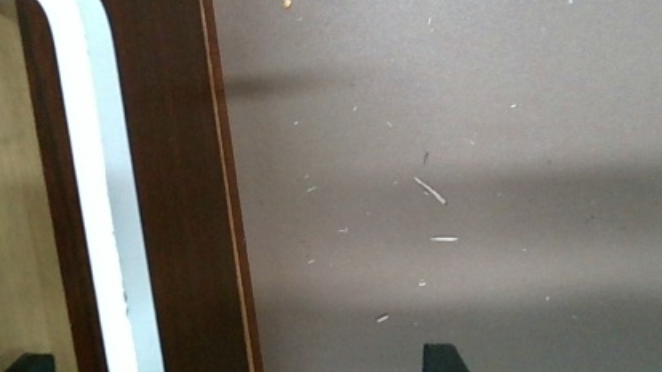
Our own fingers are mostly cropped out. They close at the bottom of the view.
Aligning the claw with the white handle in the tool frame takes 0.034 m to the left and 0.086 m up.
